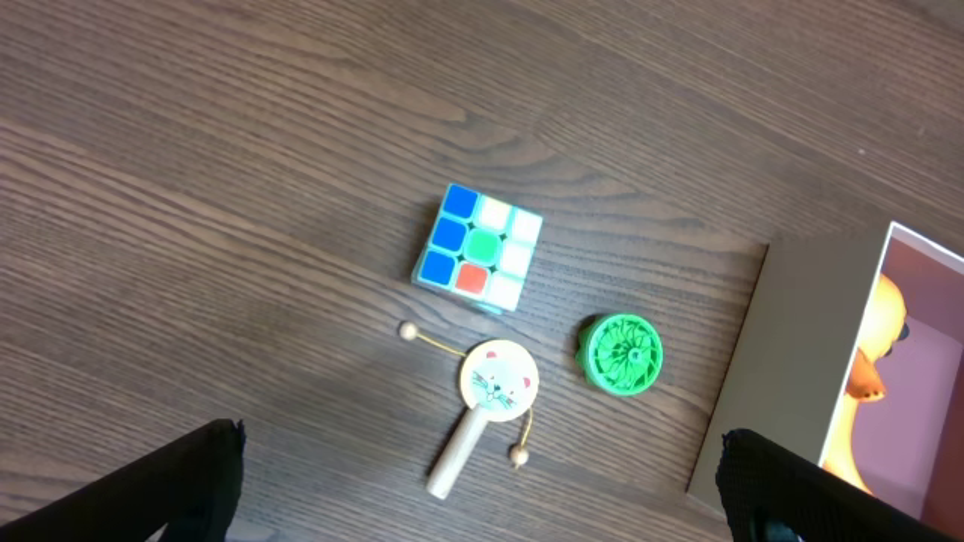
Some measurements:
What's the lateral misalignment of the green round disc at (621, 347) relative to the jaws (inches)? Answer in a sentence. Answer: In the left-right direction, the green round disc at (621, 347) is displaced from the claw by 3 in right.
Find the depth of the green round disc at (621, 347). Measure in inches. Answer in a sentence. Answer: Seen from the camera, the green round disc at (621, 347) lies at a depth of 12 in.
Distance from the jaw tips to the coloured puzzle cube at (479, 247) along the approach axis (inches)? Answer in a sentence. Answer: The approach-axis offset between the TCP and the coloured puzzle cube at (479, 247) is 7 in.
